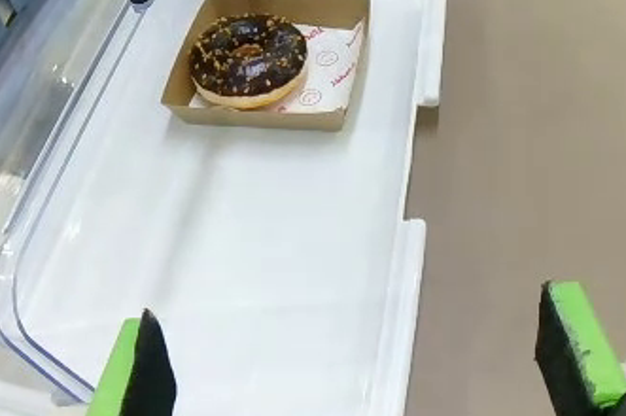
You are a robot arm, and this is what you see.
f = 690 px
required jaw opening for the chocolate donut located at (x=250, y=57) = 9.0 cm
